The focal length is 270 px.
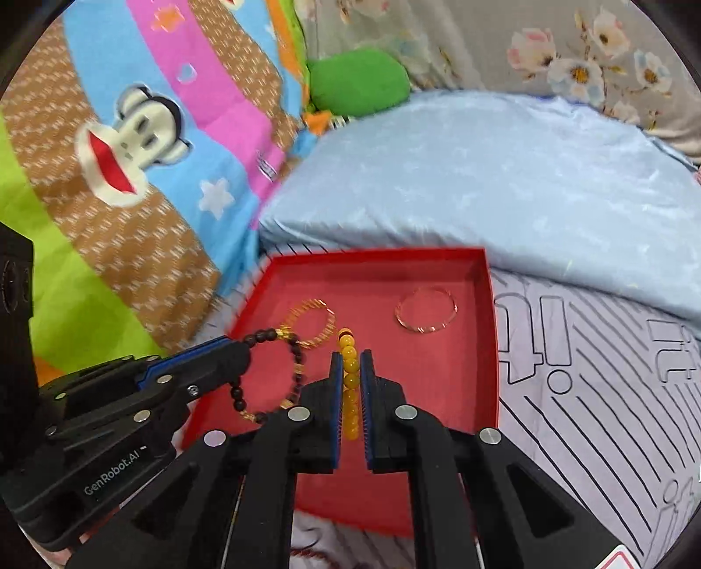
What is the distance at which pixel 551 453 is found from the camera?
0.140 m

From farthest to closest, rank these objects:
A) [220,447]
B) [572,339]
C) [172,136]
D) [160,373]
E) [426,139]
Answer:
[426,139]
[172,136]
[572,339]
[160,373]
[220,447]

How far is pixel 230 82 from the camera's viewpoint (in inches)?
14.23

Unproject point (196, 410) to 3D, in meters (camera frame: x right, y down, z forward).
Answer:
(-0.140, 0.104, 0.199)

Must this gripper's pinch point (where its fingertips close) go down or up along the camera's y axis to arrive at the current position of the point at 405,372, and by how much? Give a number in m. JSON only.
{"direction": "down", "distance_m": 0.032}

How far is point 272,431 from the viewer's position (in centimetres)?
7.0

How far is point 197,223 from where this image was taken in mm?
328

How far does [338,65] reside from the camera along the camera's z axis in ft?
2.090

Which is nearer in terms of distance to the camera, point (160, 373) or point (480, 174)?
point (160, 373)

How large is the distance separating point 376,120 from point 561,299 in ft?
2.230

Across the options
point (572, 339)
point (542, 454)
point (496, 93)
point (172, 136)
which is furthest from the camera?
point (496, 93)

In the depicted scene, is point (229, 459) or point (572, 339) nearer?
point (229, 459)

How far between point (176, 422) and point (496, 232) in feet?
1.035

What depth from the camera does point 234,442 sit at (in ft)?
0.222

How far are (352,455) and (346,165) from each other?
457 millimetres

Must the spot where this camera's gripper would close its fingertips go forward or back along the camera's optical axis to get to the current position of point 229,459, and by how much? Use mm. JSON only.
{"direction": "back", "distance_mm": 68}

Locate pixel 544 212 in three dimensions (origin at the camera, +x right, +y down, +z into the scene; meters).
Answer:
(0.240, -0.102, 0.265)

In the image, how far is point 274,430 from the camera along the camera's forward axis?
71 mm

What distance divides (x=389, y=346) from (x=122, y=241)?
35.3 cm

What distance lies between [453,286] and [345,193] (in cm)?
21.6

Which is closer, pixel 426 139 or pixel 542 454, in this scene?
pixel 542 454

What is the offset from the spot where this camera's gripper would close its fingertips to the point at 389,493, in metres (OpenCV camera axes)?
(0.027, 0.112, 0.032)

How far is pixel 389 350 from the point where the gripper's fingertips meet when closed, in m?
0.123

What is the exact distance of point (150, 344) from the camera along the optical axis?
277 millimetres

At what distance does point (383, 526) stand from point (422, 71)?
1.119 metres

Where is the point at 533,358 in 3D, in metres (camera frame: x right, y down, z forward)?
(0.161, 0.057, 0.197)

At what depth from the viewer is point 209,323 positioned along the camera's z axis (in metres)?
0.340
